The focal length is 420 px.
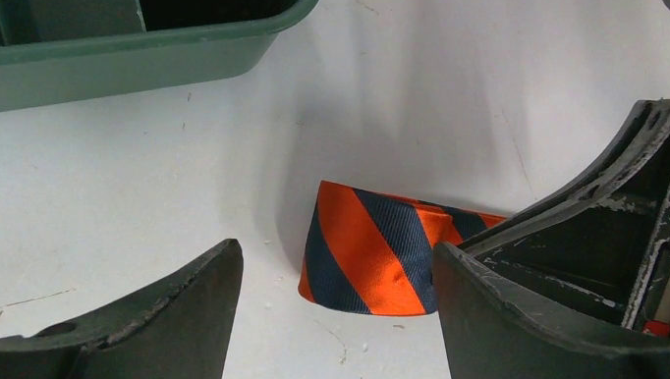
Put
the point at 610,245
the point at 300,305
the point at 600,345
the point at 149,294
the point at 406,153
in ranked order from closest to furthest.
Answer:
the point at 600,345 → the point at 149,294 → the point at 610,245 → the point at 300,305 → the point at 406,153

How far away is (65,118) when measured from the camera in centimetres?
19.4

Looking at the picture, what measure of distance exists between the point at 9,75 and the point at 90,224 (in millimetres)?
81

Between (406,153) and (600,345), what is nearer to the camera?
(600,345)

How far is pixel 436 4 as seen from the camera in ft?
0.844

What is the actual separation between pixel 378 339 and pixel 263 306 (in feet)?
0.227

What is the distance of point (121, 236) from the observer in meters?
0.199

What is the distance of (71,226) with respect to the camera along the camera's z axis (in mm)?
193

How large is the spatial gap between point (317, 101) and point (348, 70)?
2.6cm

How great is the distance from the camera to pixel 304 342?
0.224 metres

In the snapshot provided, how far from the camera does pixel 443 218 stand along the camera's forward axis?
0.196m

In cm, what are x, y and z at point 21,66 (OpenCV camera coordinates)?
(-9.2, -3.6, 12.5)

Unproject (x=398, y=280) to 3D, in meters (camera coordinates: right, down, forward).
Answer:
(0.028, 0.040, 0.187)

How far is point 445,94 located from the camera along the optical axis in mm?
257

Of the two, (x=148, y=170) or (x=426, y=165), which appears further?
(x=426, y=165)

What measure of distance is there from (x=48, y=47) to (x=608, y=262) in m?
0.207

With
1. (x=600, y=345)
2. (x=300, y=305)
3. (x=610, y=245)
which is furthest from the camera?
(x=300, y=305)

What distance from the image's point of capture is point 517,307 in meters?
0.086

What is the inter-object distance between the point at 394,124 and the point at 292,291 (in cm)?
11.0

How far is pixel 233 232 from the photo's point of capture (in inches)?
8.47

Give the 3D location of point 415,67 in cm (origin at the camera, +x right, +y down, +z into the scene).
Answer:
(4.7, -7.2, 25.1)

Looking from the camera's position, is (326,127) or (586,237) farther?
(326,127)

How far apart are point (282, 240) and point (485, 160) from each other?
0.137 metres
